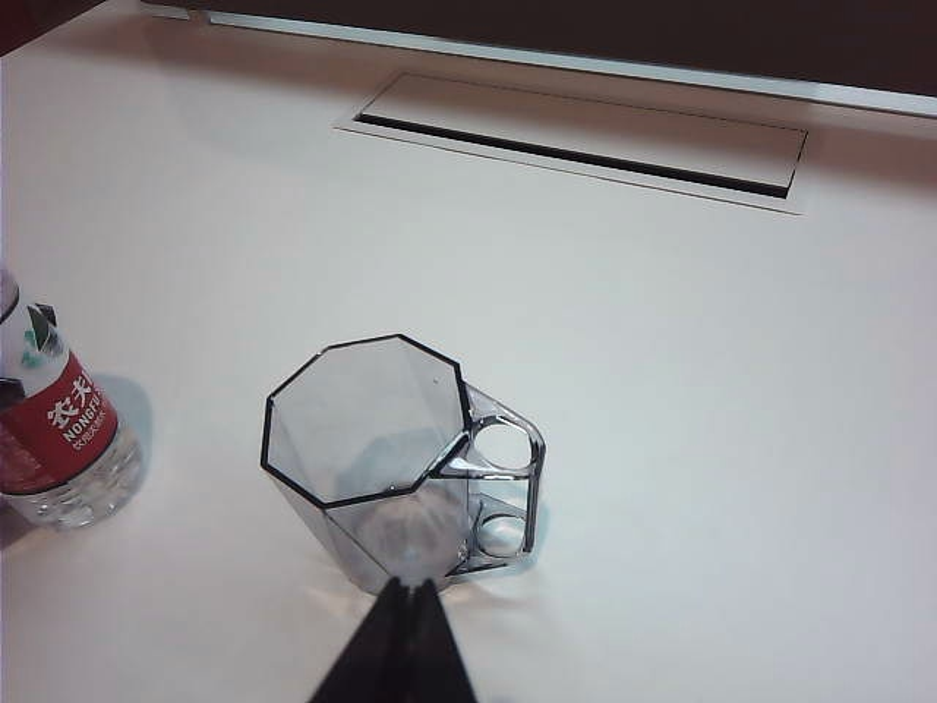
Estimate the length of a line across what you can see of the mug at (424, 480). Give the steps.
Actual span ≈ 12.6 cm
Edge pixels: (322, 350), (493, 568)
Span in the image = √((493 − 322)² + (568 − 350)²) = 277 px
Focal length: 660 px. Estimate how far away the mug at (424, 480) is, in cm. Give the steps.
Distance from the camera = focal length × actual span ÷ span in the image = 660 × 12.6 ÷ 277 = 30.0 cm
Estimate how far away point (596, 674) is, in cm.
27.8
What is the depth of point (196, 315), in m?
0.45
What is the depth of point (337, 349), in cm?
27.1
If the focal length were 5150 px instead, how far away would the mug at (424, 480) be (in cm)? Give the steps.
Distance from the camera = focal length × actual span ÷ span in the image = 5150 × 12.6 ÷ 277 = 234.3 cm
